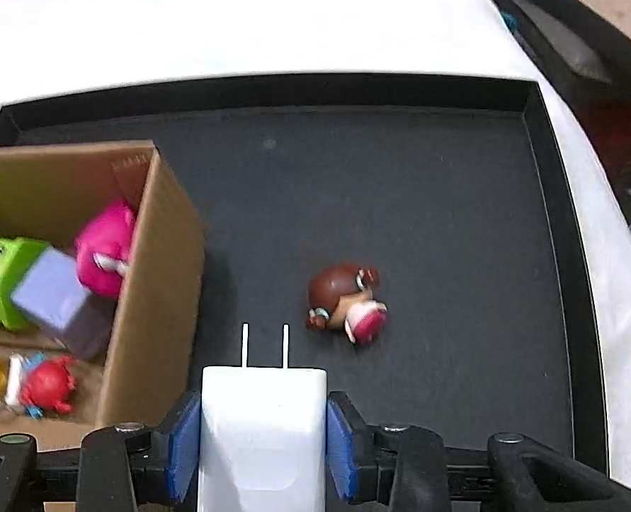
Which one is more distant from the lens: the surface at (158, 476) or the surface at (452, 257)? the surface at (452, 257)
What's nearer the camera in this picture, the surface at (253, 133) or the surface at (20, 197)? the surface at (20, 197)
the depth at the surface at (617, 63)? In centimetres, please. 40.3 cm
Estimate how far from the lens the surface at (449, 228) is. In centimetres, please. 31.5 cm
